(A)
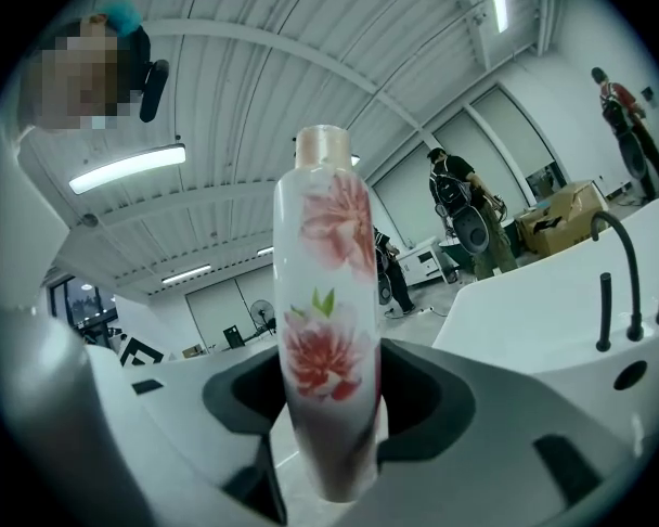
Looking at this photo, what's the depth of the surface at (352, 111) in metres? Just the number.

1.83

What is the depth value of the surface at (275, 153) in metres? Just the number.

2.04

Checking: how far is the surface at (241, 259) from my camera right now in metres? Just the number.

5.00

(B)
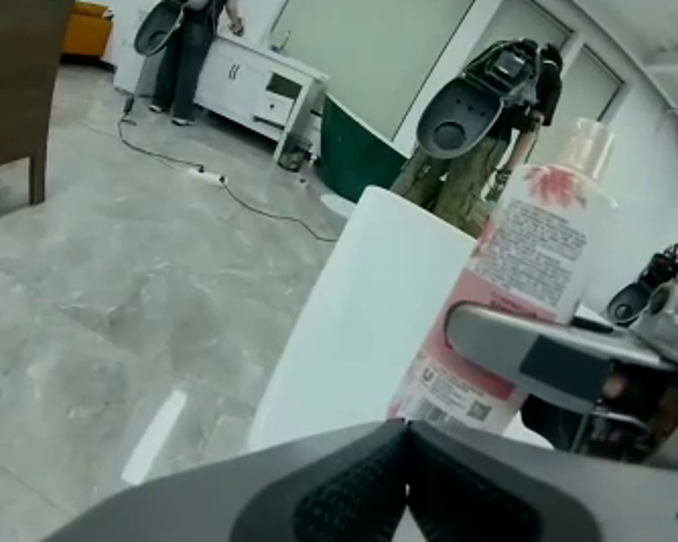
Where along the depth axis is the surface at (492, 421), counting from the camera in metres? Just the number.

0.14

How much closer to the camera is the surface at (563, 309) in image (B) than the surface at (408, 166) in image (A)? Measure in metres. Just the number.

2.90

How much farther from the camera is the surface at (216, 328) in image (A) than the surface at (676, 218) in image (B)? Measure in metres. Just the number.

2.09

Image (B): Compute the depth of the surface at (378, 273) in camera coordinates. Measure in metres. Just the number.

0.39

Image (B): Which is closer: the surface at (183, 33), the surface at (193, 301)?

surface at (193, 301)

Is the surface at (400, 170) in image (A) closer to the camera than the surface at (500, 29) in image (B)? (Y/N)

N

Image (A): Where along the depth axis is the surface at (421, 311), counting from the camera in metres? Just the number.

2.16

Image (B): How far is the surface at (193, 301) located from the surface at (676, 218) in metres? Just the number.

4.77

